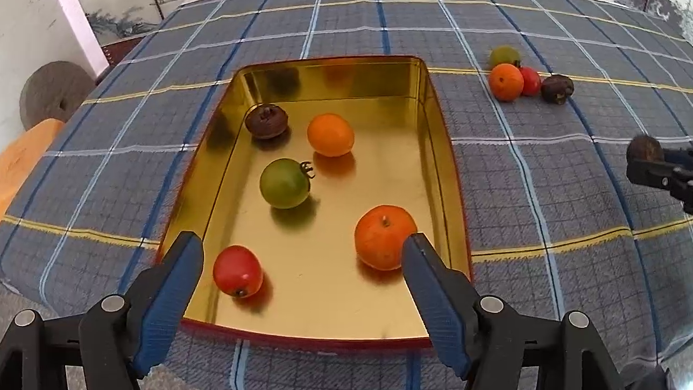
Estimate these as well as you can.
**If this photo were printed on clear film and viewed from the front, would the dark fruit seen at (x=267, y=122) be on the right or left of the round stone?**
right

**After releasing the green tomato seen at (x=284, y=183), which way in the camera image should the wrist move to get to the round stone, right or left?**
left

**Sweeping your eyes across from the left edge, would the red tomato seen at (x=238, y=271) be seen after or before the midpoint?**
before

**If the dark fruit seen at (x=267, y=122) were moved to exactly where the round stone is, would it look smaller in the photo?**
yes

